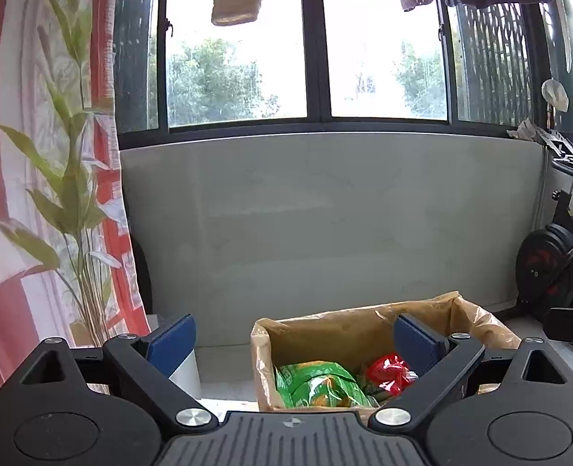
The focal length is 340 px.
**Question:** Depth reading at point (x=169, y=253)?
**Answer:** about 1.5 meters

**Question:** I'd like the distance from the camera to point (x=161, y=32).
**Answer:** about 1.3 meters

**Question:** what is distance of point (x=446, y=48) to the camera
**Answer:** about 1.5 meters

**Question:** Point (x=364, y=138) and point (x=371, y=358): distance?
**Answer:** about 1.2 meters

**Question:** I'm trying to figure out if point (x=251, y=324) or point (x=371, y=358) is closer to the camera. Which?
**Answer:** point (x=371, y=358)

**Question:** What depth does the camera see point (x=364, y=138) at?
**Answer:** about 1.4 meters

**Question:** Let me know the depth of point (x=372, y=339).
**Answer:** about 0.4 meters

